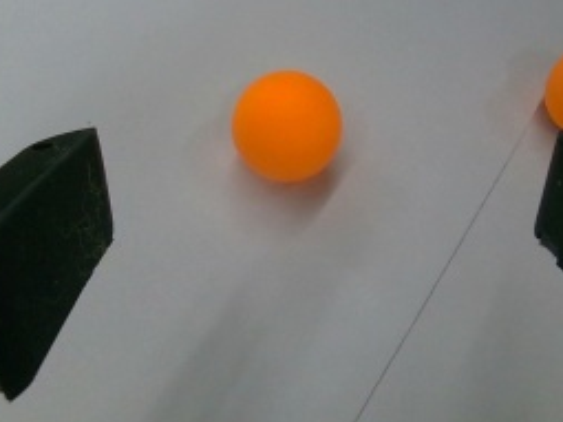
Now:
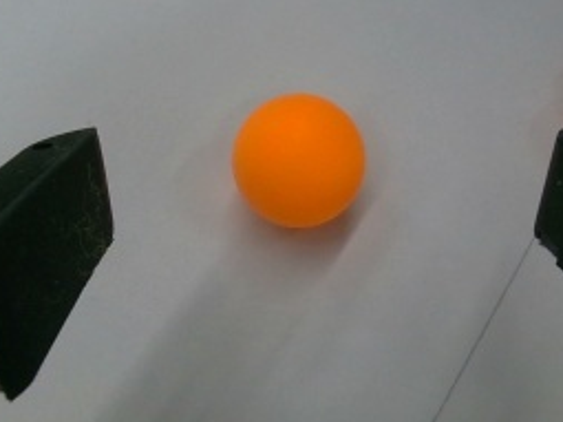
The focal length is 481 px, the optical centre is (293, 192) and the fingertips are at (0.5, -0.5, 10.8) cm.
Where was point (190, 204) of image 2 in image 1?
[197, 170]
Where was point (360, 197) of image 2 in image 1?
[341, 157]
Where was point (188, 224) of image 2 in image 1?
[195, 186]
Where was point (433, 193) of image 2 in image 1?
[405, 158]
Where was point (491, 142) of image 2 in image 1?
[453, 116]
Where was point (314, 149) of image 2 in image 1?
[299, 112]
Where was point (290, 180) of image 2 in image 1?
[280, 137]
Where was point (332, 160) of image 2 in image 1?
[315, 125]
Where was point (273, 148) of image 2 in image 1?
[266, 113]
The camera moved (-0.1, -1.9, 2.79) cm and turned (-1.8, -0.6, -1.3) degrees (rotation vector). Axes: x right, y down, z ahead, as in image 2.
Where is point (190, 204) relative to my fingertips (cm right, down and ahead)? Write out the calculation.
Match in image 1: (197, 170)
Lens distortion: small
With the camera's turn undone = (197, 170) rotated by (1.8, 0.6, 1.3) degrees = (203, 153)
Parallax in y = 153 − 204 = -51 px
Pixels from centre = 153 − 192 = -39 px
Depth = (focal length × move down − pixels from centre × move ahead) ÷ parallax = (481 × (-1.9) − (-39) × 2.79) ÷ (-51) = (-913.9 − (-108.81)) ÷ (-51) = -805.09 ÷ (-51) = 15.8 cm
Right of the camera = (x − centre x) × depth ÷ focal length = (190 − 293) × 15.8 ÷ 481 = -3.4 cm
Down from the camera = (y − centre y) × depth ÷ focal length = (204 − 192) × 15.8 ÷ 481 = 0.4 cm
From the fingertips = (right, down, depth) − fingertips = (-3.4, 0.4, 15.8) − (0.5, -0.5, 10.8) = (-3.9, 0.9, 5.0) cm
If I closed now, would that point be between the fingertips? no
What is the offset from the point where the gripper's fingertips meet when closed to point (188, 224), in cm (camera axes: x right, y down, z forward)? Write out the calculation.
Match in image 1: (195, 186)
Lens distortion: small
With the camera's turn undone = (195, 186) rotated by (1.8, 0.6, 1.3) degrees = (200, 169)
Parallax in y = 169 − 224 = -55 px
Pixels from centre = 169 − 192 = -23 px
Depth = (focal length × move down − pixels from centre × move ahead) ÷ parallax = (481 × (-1.9) − (-23) × 2.79) ÷ (-55) = (-913.9 − (-64.17)) ÷ (-55) = -849.73 ÷ (-55) = 15.4 cm
Right of the camera = (x − centre x) × depth ÷ focal length = (188 − 293) × 15.4 ÷ 481 = -3.4 cm
Down from the camera = (y − centre y) × depth ÷ focal length = (224 − 192) × 15.4 ÷ 481 = 1.0 cm
From the fingertips = (right, down, depth) − fingertips = (-3.4, 1.0, 15.4) − (0.5, -0.5, 10.8) = (-3.9, 1.5, 4.6) cm
If I closed now, would that point be between the fingertips? no
